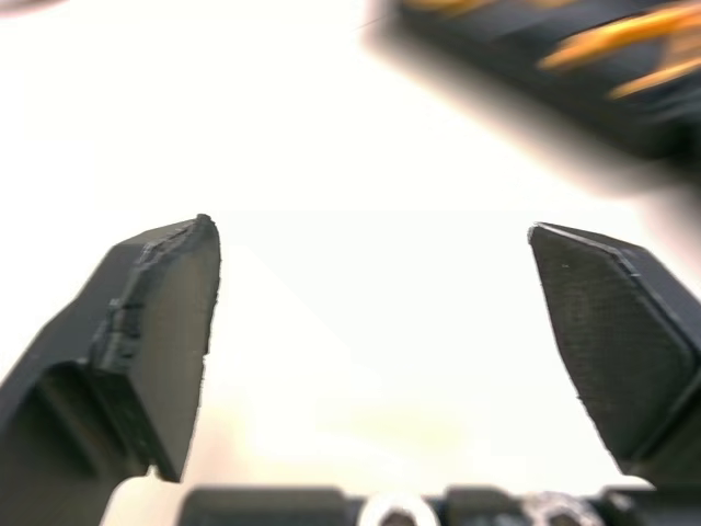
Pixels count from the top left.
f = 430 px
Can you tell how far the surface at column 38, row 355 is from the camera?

5.5 centimetres

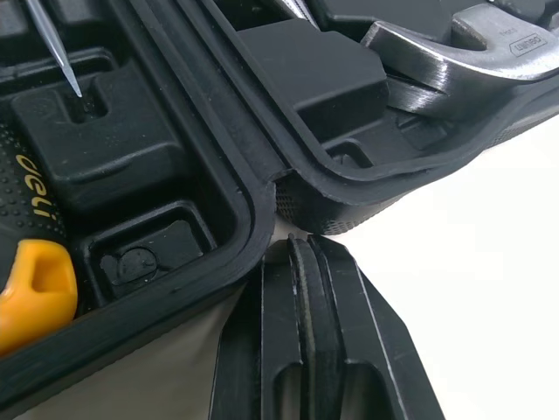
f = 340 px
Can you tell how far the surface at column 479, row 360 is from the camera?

9.7 centimetres

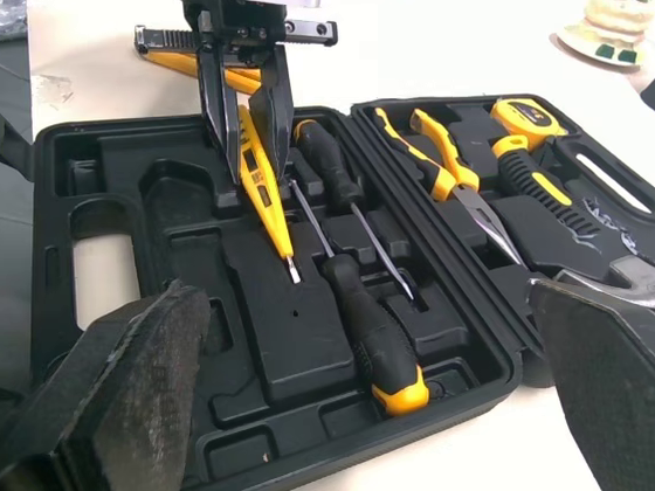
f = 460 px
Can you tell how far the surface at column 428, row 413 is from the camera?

18.0 centimetres

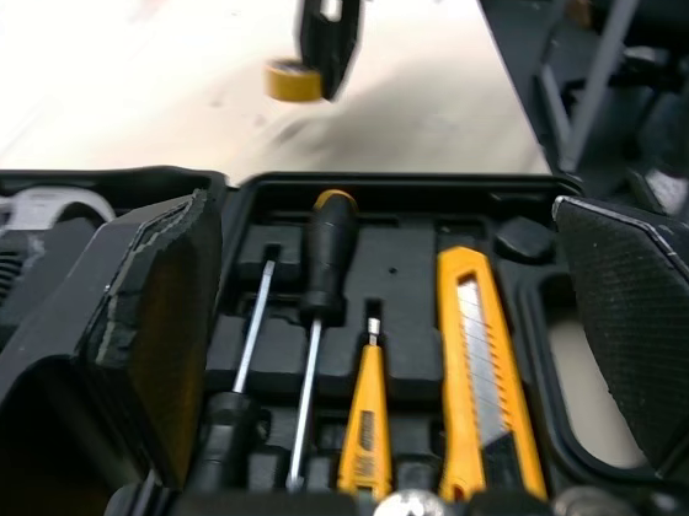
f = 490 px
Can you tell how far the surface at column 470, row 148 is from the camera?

32.4 centimetres

